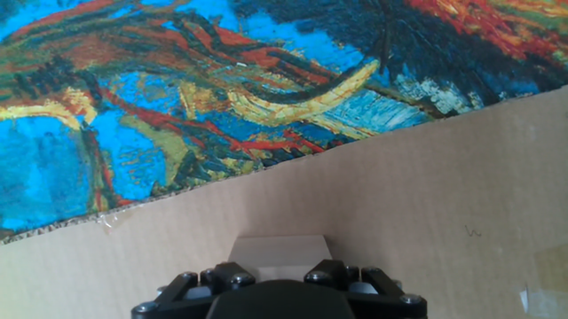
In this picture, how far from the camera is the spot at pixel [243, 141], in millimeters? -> 272 millimeters
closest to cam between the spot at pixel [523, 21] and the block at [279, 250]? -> The block at [279, 250]
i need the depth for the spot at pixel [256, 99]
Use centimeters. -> 27.1 centimeters
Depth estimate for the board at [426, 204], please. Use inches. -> 10.7 inches
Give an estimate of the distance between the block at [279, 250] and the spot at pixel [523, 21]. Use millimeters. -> 225 millimeters
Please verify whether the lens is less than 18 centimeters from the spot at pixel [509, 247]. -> No
